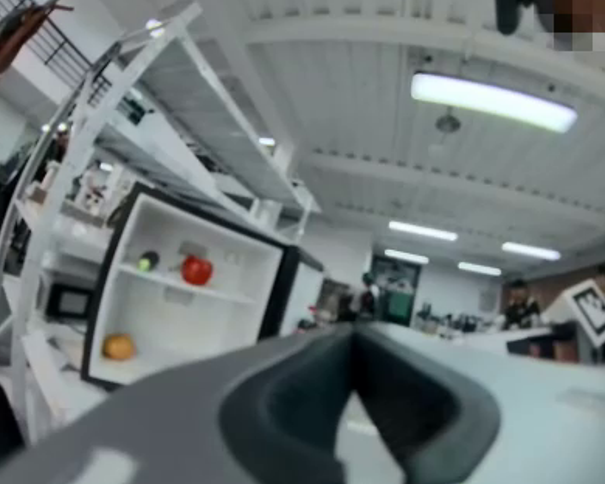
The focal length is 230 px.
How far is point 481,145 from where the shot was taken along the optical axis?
1.805 metres

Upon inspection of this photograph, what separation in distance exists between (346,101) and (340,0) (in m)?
0.998

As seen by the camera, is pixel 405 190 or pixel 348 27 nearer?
pixel 348 27

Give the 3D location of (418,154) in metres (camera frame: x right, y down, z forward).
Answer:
(1.338, -1.022, 2.382)

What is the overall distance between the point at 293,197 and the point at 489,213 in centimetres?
313.6

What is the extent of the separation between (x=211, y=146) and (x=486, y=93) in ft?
6.373

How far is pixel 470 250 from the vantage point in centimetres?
455.1

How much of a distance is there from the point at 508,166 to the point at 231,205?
281.7 cm

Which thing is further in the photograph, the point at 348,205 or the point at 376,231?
the point at 376,231

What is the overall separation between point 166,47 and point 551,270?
22.840ft

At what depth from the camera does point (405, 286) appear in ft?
17.726

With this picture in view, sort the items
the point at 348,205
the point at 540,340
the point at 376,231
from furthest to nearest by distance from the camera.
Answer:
1. the point at 376,231
2. the point at 348,205
3. the point at 540,340

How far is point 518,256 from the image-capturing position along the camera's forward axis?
13.241ft

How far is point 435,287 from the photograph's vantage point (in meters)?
5.239

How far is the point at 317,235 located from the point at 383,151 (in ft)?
11.048

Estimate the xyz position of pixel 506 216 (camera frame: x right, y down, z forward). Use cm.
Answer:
(319.6, -32.0, 282.2)

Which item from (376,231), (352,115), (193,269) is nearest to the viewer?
(193,269)

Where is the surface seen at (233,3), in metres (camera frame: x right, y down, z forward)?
(-0.610, -1.709, 1.218)

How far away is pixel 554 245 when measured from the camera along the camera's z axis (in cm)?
304.4

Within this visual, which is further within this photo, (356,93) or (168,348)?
(356,93)

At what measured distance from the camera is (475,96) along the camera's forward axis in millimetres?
1054

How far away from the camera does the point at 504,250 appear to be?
3956 millimetres

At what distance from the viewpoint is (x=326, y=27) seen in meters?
1.169
